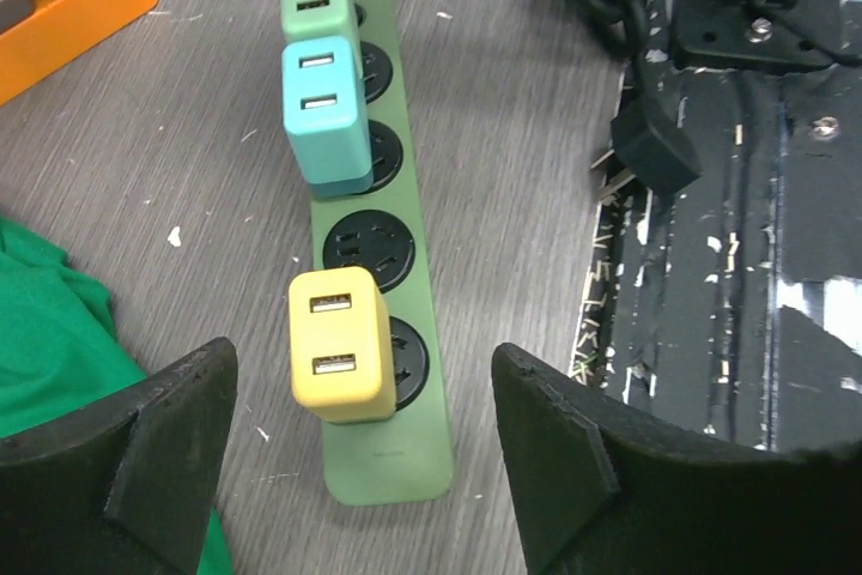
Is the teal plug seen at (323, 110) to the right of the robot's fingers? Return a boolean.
False

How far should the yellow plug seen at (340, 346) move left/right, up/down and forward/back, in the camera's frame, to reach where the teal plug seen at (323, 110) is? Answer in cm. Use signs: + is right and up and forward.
-0.7, 7.6, 2.8

